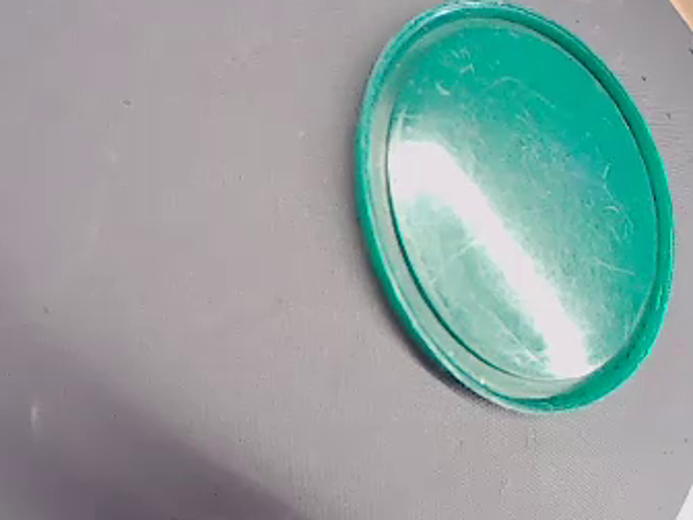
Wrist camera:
**distance camera the surface at 337,131**
10.3 cm

**From the surface at 638,399, how far is the surface at 423,232?**
7.1 cm

**Estimate the camera's range to the surface at 372,7.**
10.8 cm

**Please tell me the depth of the surface at 190,353 as seen from the camera.**
9.3 cm

**Now find how far the surface at 190,353 is from the surface at 339,197.**
3.7 cm

**Are the camera and the surface at 423,232 separated by more than 5 cm? Answer yes or no.**
Yes

